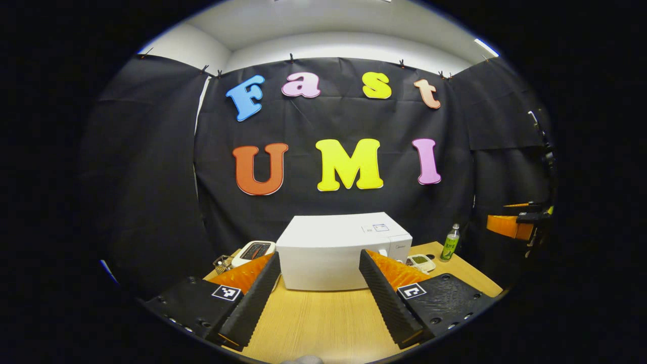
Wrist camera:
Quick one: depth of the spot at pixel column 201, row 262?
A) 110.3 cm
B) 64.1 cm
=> B
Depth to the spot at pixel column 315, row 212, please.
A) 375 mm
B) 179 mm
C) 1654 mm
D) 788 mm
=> D
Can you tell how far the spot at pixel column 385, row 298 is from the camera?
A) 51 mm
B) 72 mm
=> B
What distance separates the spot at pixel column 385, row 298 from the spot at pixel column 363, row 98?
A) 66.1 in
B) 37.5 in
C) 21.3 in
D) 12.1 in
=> B
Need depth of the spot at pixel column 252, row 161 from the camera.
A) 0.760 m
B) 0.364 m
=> A
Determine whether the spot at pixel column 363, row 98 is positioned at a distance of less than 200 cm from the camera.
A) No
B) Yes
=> B
